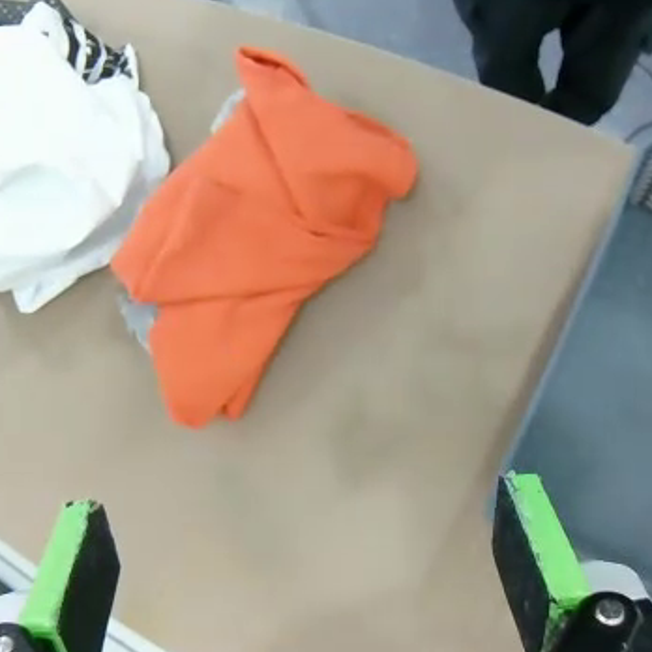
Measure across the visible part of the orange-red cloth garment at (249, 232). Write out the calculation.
True size ≈ 26.4 cm
Edge pixels: (157, 374), (334, 104)
Size in pixels = √((334 - 157)² + (374 - 104)²) = 323 px
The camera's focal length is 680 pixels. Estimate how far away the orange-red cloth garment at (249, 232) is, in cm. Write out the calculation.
Distance = focal length · true size / size in pixels = 680 · 26.4 / 323 = 55.6 cm
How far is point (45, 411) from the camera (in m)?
0.62
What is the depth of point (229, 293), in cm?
53.1
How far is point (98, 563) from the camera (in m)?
0.12
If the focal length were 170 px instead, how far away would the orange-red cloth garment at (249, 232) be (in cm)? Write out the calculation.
Distance = focal length · true size / size in pixels = 170 · 26.4 / 323 = 13.9 cm
